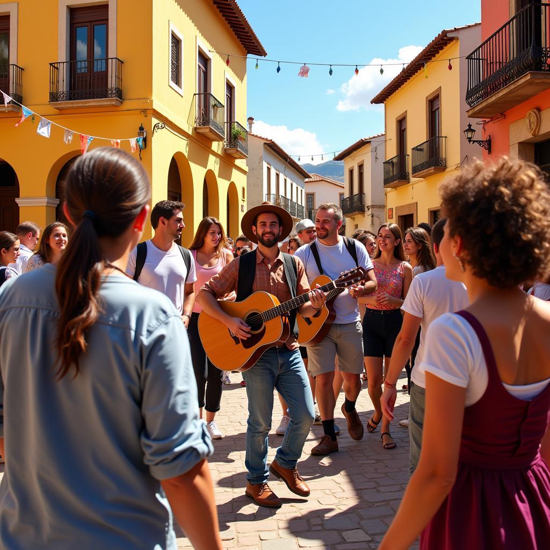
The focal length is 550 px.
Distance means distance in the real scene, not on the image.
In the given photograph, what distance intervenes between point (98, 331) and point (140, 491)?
0.44 m

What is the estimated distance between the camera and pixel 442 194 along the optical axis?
174cm

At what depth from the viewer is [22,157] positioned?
47.8 feet

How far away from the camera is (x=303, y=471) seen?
4645 millimetres

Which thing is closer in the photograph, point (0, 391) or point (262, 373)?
point (0, 391)

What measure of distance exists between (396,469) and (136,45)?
12.5 meters

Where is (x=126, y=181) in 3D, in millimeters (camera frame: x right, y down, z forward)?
(-411, -258, 1524)

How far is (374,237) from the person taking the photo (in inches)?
350

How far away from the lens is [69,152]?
47.0ft

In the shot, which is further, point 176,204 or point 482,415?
point 176,204

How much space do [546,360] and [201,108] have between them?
16.7 m

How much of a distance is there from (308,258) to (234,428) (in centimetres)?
202

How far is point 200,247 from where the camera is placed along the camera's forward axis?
6078 mm

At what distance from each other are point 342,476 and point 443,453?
320 cm

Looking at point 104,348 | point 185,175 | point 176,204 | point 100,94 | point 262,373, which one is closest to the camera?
point 104,348

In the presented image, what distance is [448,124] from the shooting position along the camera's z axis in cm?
1886

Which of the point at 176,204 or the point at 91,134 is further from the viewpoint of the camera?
the point at 91,134

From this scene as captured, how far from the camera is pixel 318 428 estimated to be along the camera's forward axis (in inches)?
232

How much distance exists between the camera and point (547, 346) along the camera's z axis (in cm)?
165

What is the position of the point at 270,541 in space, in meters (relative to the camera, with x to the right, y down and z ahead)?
(-0.03, 1.66, 3.43)

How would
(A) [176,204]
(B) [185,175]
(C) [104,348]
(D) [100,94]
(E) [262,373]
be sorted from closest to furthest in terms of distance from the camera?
(C) [104,348]
(E) [262,373]
(A) [176,204]
(D) [100,94]
(B) [185,175]

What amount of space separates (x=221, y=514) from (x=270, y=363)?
3.55 feet

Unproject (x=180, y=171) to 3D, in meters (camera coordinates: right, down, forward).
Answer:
(-2.86, -3.14, 16.73)
